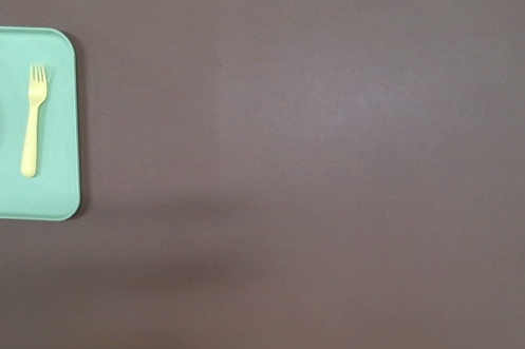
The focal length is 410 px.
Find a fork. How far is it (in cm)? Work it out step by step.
Location: (38, 76)
Edges: (29, 177), (40, 65)
Apparent span = √((40 − 29)² + (177 − 65)²) = 113 px
Real span ≈ 15.9 cm
Depth = focal length × real span ÷ apparent span = 410 × 15.9 ÷ 113 = 57.7 cm
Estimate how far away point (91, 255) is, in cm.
61.3
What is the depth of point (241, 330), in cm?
62.6
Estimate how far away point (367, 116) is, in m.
0.564
